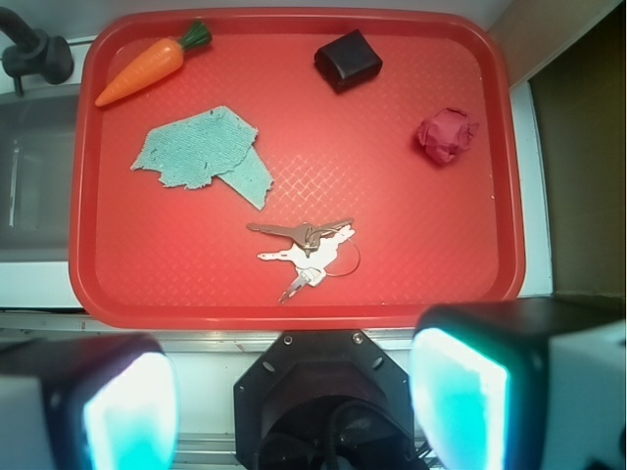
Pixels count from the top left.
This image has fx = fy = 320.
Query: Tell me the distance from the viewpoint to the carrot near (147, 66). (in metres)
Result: 0.28
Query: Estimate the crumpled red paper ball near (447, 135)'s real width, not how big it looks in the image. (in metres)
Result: 0.05
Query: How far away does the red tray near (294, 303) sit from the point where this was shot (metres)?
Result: 0.29
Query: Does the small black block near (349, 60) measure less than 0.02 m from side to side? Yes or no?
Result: no
